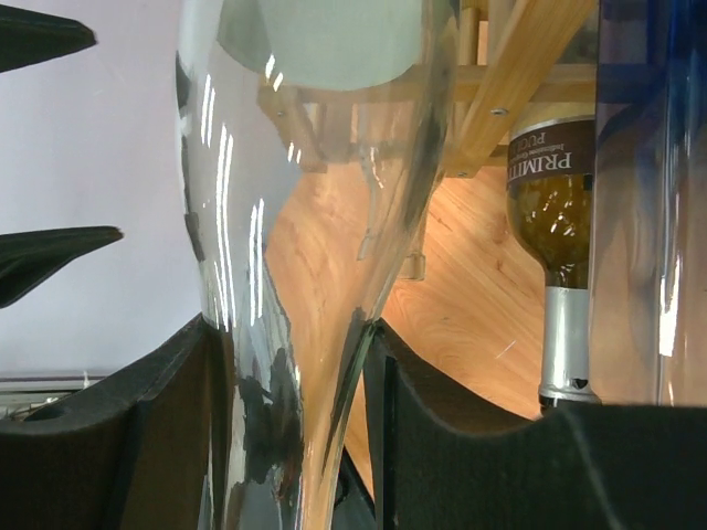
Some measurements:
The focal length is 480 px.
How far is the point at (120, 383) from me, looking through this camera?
About 8.6 centimeters.
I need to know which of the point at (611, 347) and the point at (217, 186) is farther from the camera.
The point at (611, 347).
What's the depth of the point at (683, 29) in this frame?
About 14.6 centimeters.
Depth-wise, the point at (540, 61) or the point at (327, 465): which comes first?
The point at (327, 465).
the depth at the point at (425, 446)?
About 6.5 centimeters.
